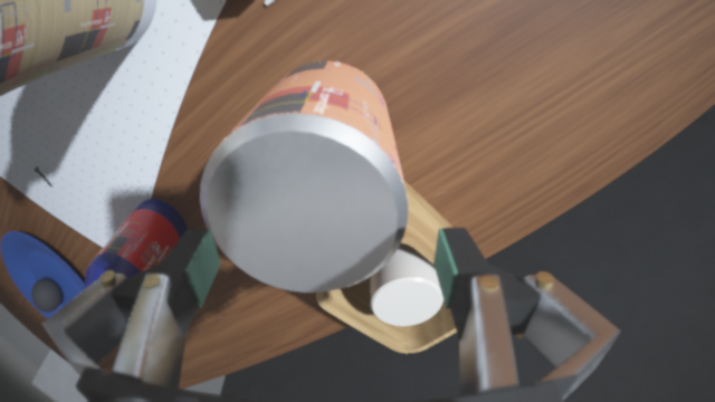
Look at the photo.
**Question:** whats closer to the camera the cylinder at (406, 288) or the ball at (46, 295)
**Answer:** cylinder

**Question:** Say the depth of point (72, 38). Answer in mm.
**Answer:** 109

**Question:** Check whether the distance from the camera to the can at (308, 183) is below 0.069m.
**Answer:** nope

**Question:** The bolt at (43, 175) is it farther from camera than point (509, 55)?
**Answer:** yep

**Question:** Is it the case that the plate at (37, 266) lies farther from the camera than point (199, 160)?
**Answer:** yep

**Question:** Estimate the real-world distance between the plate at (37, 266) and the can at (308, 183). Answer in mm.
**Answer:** 410

